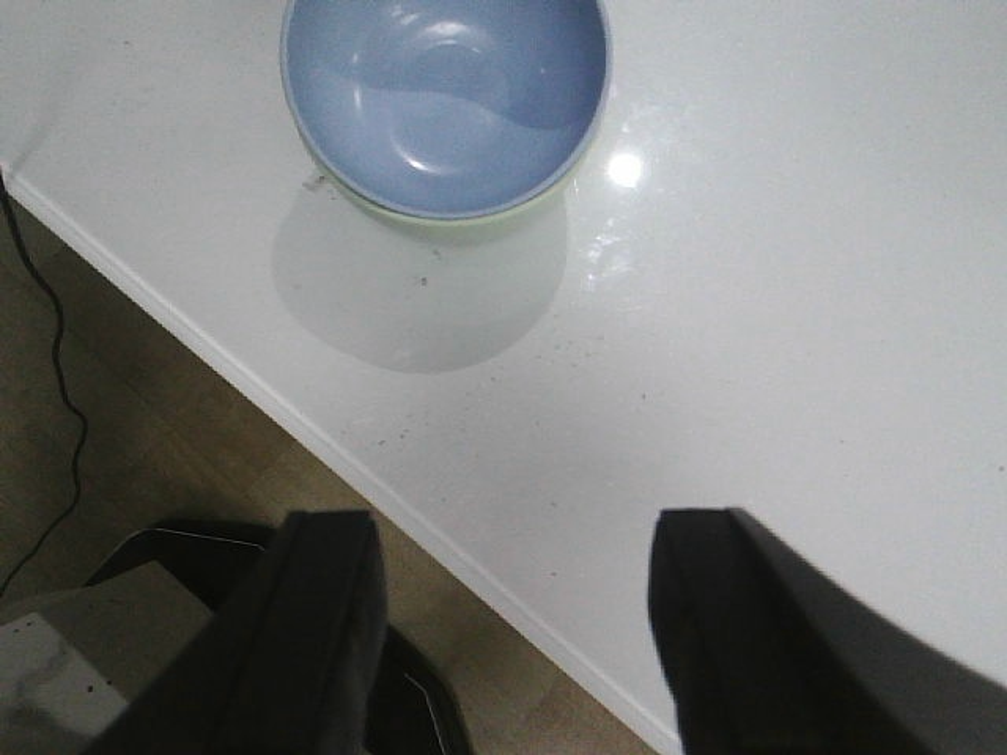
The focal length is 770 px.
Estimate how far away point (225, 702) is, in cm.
7.7
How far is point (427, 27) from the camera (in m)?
0.376
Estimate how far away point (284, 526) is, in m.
0.105
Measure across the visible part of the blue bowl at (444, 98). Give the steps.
True span ≈ 12.7 cm
Edges: (291, 111), (598, 111)
Span in pixels = 598 − 291 = 307 px
